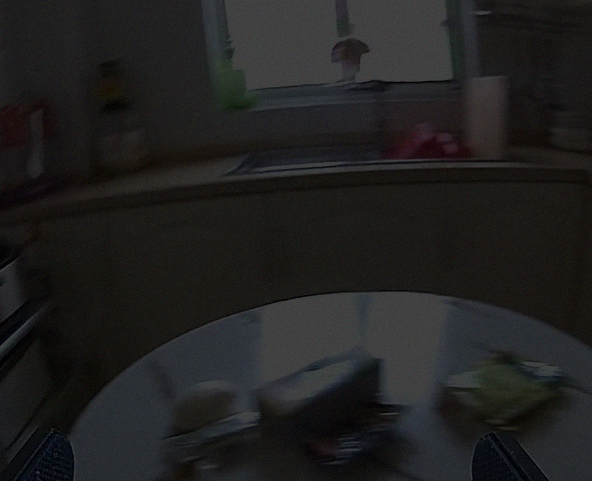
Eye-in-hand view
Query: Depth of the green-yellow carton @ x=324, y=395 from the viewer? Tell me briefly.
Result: Around 13.9 inches.
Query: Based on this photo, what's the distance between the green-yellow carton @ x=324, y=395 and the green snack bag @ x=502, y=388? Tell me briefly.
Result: Straight line: 6.1 inches.
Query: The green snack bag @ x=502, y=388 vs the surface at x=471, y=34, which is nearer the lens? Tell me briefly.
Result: The green snack bag @ x=502, y=388 is closer to the camera.
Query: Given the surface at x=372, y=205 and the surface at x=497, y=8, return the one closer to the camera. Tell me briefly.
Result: I'd say the surface at x=372, y=205.
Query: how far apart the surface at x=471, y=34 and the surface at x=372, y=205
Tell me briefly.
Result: I get 34.8 inches.
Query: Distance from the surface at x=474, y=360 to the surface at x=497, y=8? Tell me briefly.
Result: Straight line: 58.7 inches.
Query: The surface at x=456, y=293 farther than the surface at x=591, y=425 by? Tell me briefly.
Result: Around 32.3 inches deeper.
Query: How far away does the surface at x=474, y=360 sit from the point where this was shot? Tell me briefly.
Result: Looks like 17.3 inches.
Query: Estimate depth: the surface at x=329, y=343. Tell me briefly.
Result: About 19.6 inches.
